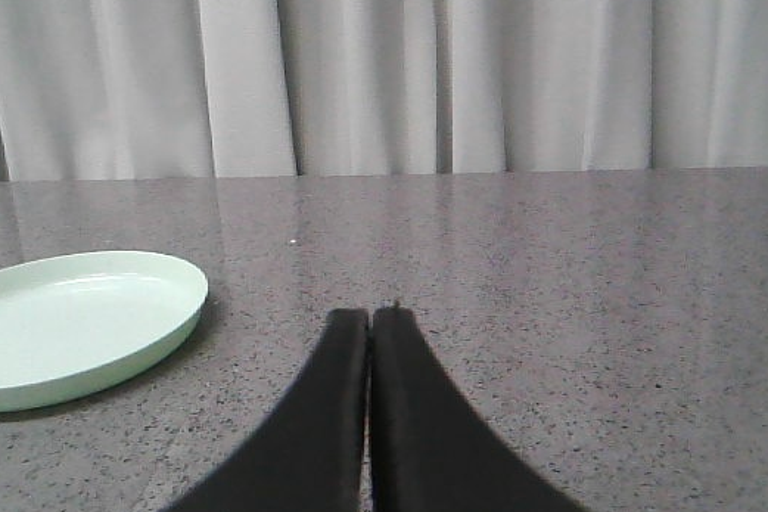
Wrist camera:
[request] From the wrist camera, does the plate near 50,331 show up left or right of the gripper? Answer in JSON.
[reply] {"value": "left"}
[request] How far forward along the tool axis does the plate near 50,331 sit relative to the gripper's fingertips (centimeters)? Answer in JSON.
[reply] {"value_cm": 28.8}
